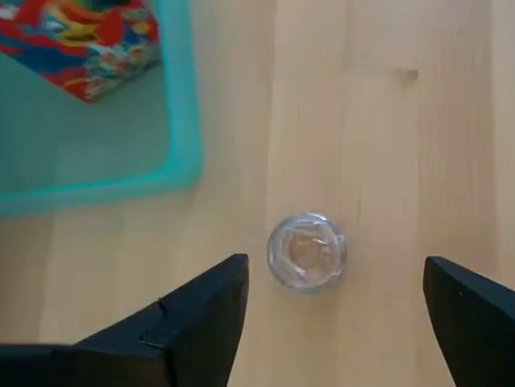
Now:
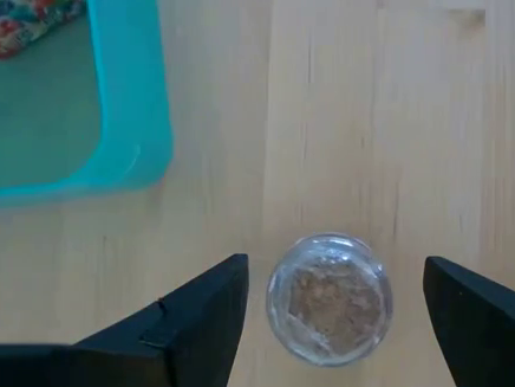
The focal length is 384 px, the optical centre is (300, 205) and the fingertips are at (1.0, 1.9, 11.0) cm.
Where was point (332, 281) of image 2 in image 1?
[309, 237]
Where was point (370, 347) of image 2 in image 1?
[332, 278]
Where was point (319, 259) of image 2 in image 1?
[301, 224]
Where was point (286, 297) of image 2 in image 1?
[279, 247]
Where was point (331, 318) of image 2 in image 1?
[308, 259]
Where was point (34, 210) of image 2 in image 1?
[107, 205]
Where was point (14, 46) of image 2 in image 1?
[97, 94]
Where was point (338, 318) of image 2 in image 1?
[312, 259]
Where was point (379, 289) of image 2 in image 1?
[338, 246]
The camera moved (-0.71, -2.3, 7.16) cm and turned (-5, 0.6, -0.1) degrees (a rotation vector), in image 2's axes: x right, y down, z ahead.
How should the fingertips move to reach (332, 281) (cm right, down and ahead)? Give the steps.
Same point in image 1: (309, 237)
Lens distortion: small
Corrected for the turn = (309, 237) rotated by (5, -0.6, 0.1) degrees = (305, 203)
Disparity in y = 203 − 281 = -78 px
Pixels from centre = 203 − 205 = -2 px
Depth = (focal length × move down − pixels from centre × move ahead) ÷ disparity = (384 × (-2.3) − (-2) × 7.16) ÷ (-78) = (-883.2 − (-14.32)) ÷ (-78) = -868.88 ÷ (-78) = 11.1 cm
Right of the camera = (x − centre x) × depth ÷ focal length = (332 − 300) × 11.1 ÷ 384 = 0.9 cm
Down from the camera = (y − centre y) × depth ÷ focal length = (281 − 205) × 11.1 ÷ 384 = 2.2 cm
Offset = (right, down, depth) − fingertips = (0.9, 2.2, 11.1) − (1.0, 1.9, 11.0) = (-0.1, 0.3, 0.1) cm
Would the fingertips close on that exact spot? yes
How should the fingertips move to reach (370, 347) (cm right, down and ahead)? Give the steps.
Same point in image 1: (332, 278)
Lens distortion: small
Corrected for the turn = (332, 278) rotated by (5, -0.6, 0.1) degrees = (327, 244)
Disparity in y = 244 − 347 = -103 px
Pixels from centre = 244 − 205 = 39 px
Depth = (focal length × move down − pixels from centre × move ahead) ÷ disparity = (384 × (-2.3) − 39 × 7.16) ÷ (-103) = (-883.2 − 279.24) ÷ (-103) = -1162.44 ÷ (-103) = 11.3 cm
Right of the camera = (x − centre x) × depth ÷ focal length = (370 − 300) × 11.3 ÷ 384 = 2.1 cm
Down from the camera = (y − centre y) × depth ÷ focal length = (347 − 205) × 11.3 ÷ 384 = 4.2 cm
Offset = (right, down, depth) − fingertips = (2.1, 4.2, 11.3) − (1.0, 1.9, 11.0) = (1.1, 2.3, 0.3) cm
Would the fingertips close on that exact spot? no
